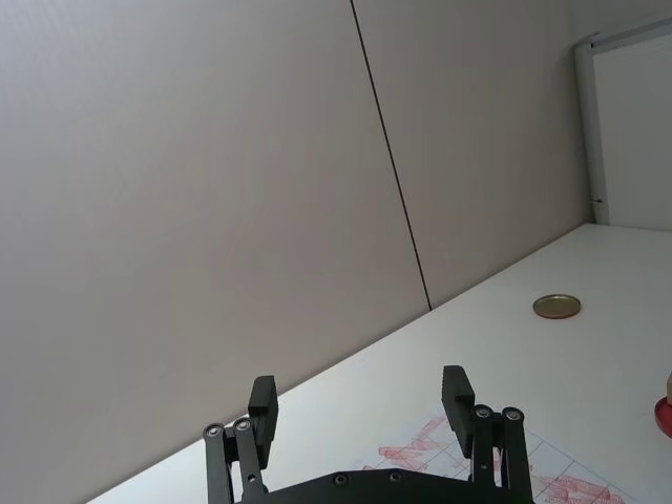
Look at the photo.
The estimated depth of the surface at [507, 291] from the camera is 0.615 m.
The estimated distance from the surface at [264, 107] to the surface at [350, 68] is 0.147 m.
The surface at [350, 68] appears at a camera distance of 0.598 m.
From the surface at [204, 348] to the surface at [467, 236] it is 0.493 m.
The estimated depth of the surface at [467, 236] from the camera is 0.759 m.
